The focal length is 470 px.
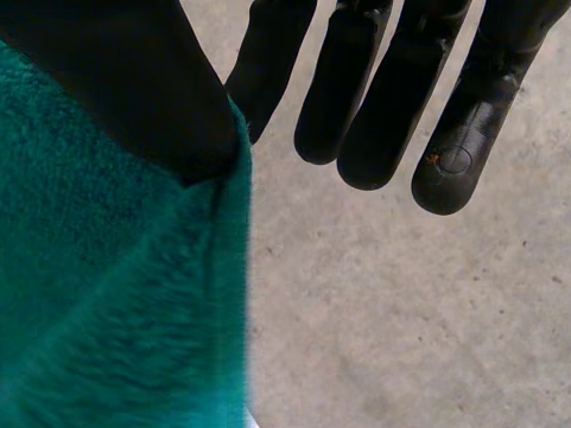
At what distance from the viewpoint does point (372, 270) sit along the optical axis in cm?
64.6

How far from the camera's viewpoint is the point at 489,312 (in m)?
0.600

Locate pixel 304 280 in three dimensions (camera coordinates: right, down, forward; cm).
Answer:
(2.8, 9.5, 67.4)

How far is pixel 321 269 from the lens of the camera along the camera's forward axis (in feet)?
2.190

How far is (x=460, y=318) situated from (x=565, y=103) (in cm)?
30.9

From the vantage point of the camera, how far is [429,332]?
620 mm

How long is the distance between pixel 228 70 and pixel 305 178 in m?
0.214

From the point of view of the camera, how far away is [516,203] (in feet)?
1.955

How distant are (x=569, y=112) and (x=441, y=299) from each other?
293 mm

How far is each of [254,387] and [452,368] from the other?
280 mm

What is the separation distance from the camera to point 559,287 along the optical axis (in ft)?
1.893

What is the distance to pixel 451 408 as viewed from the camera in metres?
0.608

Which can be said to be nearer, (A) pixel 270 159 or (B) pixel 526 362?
(B) pixel 526 362

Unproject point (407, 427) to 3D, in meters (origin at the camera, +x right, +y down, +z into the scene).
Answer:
(0.163, 0.284, 0.623)

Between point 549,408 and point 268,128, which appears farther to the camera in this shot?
point 268,128

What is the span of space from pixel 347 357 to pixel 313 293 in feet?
0.323

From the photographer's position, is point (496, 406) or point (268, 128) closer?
point (496, 406)

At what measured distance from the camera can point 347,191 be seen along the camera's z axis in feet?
2.173

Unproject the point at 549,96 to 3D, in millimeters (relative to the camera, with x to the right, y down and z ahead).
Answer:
(342, -153, 590)

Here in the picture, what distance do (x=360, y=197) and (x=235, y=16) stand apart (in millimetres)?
349

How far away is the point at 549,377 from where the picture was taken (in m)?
0.576
